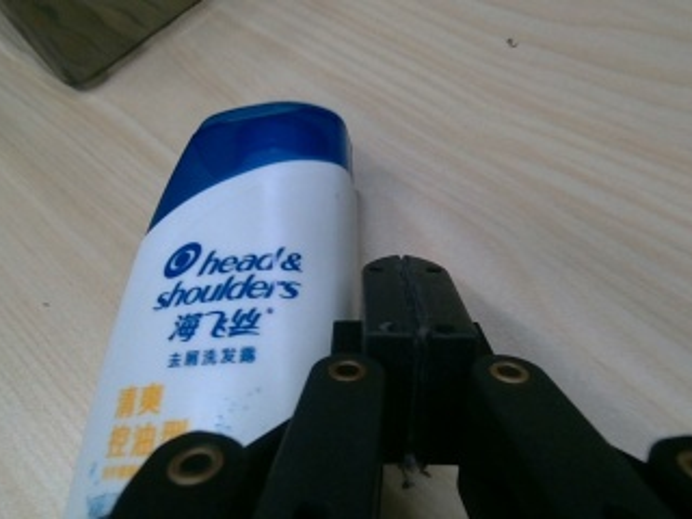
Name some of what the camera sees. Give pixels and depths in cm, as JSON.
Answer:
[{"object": "bottle", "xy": [230, 314], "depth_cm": 9.7}]

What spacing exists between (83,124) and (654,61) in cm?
20.8

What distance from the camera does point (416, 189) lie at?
0.486ft

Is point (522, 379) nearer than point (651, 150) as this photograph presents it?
Yes

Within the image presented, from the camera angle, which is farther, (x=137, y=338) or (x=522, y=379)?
(x=137, y=338)

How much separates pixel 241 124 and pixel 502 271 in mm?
82

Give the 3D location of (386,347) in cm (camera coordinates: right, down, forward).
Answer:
(0.6, 1.4, 7.4)

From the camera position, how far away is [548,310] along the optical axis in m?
0.126

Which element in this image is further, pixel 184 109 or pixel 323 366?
pixel 184 109

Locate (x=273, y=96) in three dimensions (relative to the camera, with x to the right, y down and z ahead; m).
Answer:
(-0.027, -0.060, 0.173)

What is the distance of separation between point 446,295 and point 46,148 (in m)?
0.164

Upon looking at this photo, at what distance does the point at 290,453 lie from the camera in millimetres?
54

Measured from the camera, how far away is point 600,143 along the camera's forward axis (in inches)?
5.82

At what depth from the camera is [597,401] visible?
0.375 ft

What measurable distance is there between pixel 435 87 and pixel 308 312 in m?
0.107

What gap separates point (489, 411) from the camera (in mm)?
63

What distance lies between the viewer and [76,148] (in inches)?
6.79

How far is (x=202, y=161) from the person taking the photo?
121 millimetres
